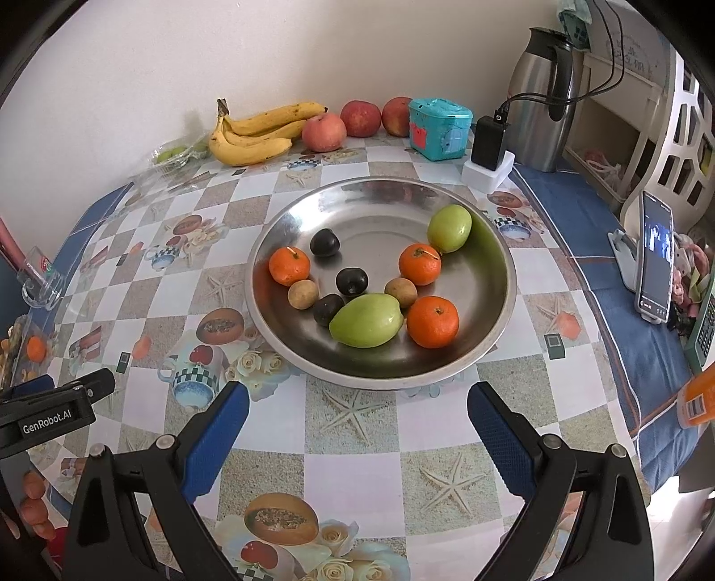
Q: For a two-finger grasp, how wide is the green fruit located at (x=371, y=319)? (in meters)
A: 0.037 meters.
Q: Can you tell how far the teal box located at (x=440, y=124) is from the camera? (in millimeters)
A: 305 millimeters.
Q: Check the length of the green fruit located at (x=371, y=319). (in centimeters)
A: 5.3 centimeters.
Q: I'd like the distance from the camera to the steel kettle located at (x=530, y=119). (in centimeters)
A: 31.1 centimeters.
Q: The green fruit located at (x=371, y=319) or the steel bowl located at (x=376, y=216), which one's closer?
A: The green fruit.
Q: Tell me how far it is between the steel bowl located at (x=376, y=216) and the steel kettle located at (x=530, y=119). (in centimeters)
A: 34.7 centimeters.
